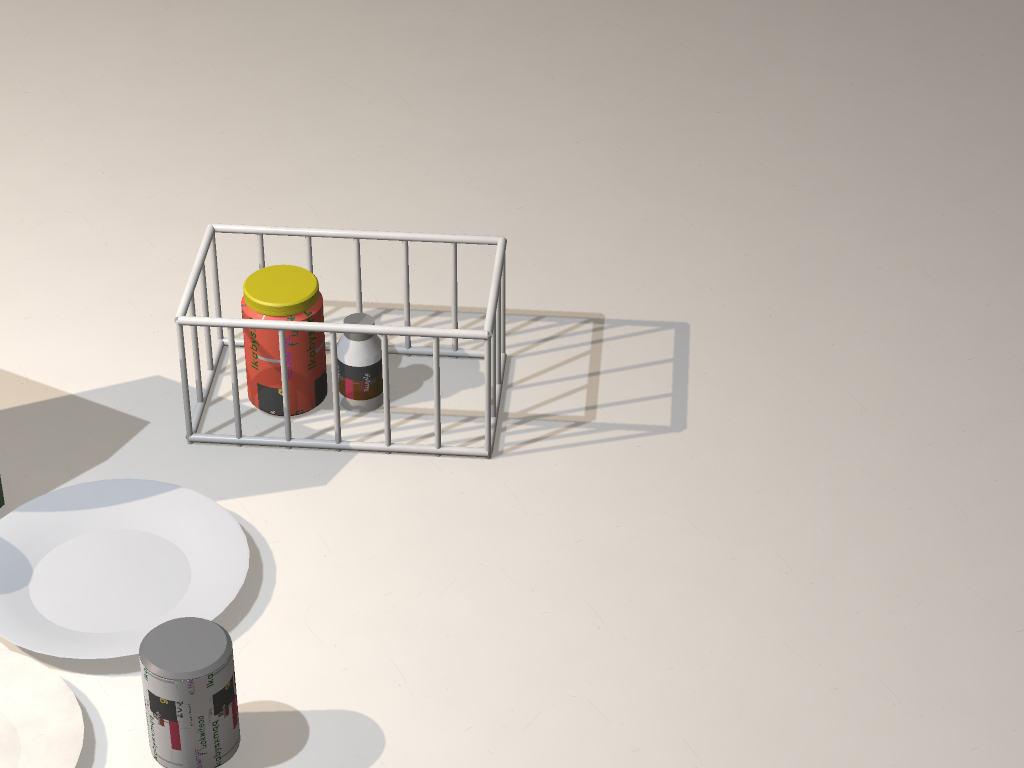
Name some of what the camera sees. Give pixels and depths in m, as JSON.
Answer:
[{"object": "jar", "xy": [302, 347], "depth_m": 2.271}, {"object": "bottle", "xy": [360, 368], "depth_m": 2.293}]

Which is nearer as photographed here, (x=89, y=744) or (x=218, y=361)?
(x=89, y=744)

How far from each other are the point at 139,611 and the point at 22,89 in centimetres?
100.0

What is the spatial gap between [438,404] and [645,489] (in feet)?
0.692

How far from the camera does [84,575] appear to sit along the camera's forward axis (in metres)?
2.114

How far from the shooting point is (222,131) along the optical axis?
278.0cm

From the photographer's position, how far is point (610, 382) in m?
2.367

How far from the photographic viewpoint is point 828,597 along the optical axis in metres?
2.099

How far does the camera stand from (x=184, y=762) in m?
1.906

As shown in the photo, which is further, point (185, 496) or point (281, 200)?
point (281, 200)

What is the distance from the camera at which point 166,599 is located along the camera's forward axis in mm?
2088

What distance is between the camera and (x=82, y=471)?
7.366 ft

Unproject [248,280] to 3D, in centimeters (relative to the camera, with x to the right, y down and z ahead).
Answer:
(-25.3, -10.0, 227.3)

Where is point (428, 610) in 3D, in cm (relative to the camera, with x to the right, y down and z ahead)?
(-7.4, 20.0, 208.3)

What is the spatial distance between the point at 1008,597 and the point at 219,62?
1.289 m

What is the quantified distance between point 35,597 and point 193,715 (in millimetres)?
281

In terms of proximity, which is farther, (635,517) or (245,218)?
(245,218)

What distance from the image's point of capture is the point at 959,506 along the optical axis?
7.236ft
